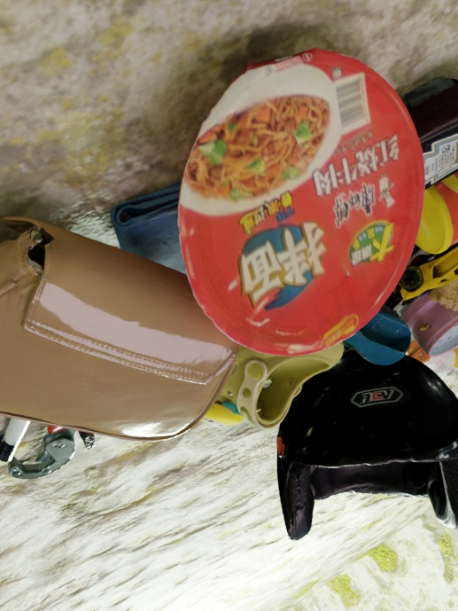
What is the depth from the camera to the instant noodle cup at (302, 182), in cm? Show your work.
Opposite edges: (306, 50), (304, 355)
True span across the view ≈ 20.0 cm
Apparent span = √((306 − 304)² + (355 − 50)²) = 305 px
Focal length ≈ 810 px
Depth = focal length × true span / apparent span = 810 × 20.0 / 305 = 53.1 cm
